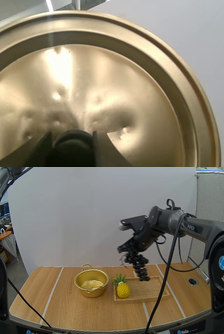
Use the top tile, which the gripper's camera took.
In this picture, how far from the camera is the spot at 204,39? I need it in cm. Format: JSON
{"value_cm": 32.1}

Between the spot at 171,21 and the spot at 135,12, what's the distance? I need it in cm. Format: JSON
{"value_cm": 5.2}

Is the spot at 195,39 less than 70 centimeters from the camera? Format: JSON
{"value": true}

